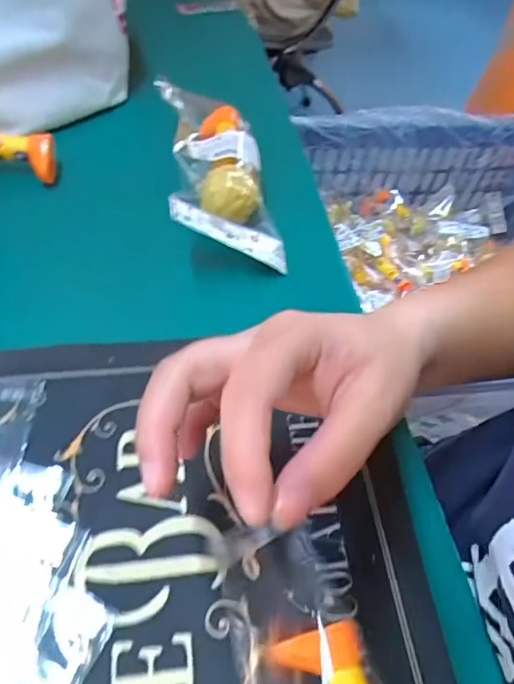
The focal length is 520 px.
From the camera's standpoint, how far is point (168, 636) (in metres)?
0.26

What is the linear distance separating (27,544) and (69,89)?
1.171 feet

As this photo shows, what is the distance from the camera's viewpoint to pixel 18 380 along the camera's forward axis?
327mm

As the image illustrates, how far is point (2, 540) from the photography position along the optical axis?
10.88 inches

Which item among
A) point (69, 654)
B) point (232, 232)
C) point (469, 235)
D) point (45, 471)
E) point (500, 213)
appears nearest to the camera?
point (69, 654)

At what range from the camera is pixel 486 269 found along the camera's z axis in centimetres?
33.2

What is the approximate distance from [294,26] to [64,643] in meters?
1.30

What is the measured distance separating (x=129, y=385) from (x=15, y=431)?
0.07 m

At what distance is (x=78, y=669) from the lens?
247mm

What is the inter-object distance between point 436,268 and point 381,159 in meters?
0.31

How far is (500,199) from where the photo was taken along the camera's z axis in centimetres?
131.6

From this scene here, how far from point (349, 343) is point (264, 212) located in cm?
23.2

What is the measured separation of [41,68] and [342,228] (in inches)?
27.35

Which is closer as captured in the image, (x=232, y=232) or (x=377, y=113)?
(x=232, y=232)

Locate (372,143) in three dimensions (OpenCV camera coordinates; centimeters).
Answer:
(25.3, -43.6, 113.9)

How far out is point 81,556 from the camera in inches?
10.81

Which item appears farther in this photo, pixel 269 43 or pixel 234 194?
pixel 269 43

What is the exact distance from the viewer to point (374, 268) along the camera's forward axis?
98.2 cm

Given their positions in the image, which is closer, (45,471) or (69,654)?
(69,654)

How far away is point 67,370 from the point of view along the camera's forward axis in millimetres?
335

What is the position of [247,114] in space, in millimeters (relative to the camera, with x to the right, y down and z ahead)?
(-11, -284, 648)

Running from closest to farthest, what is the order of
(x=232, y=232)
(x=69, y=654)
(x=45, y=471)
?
(x=69, y=654) < (x=45, y=471) < (x=232, y=232)

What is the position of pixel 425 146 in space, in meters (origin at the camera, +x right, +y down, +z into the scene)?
(0.374, -0.436, 1.158)
